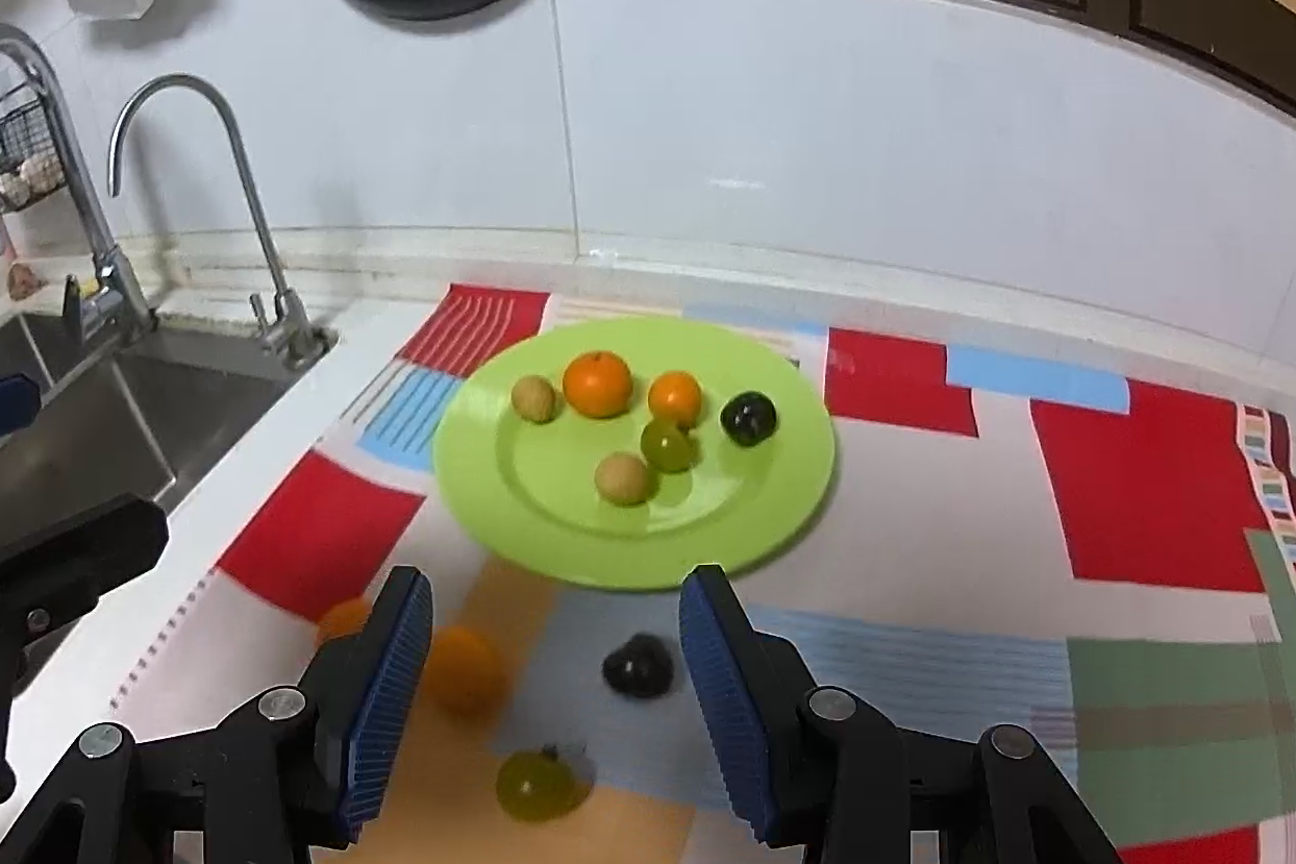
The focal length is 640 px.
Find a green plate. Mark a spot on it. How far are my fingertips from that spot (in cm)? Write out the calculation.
Where the fingertips would meet: pixel (560, 585), depth ≈ 12.9 cm
Green plate: pixel (795, 484), depth ≈ 29.9 cm
Ahead = object depth - fingertip depth = 29.9 - 12.9 = 17.0 cm
Right of the fingertips ≈ 11.7 cm
Down from the fingertips ≈ 0.1 cm
Straight-line distance = √(ahead² + right² + down²) = √(17.0² + 11.7² + 0.1²) = 20.6 cm
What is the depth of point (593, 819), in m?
0.200
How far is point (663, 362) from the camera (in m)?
0.399
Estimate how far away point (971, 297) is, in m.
0.362
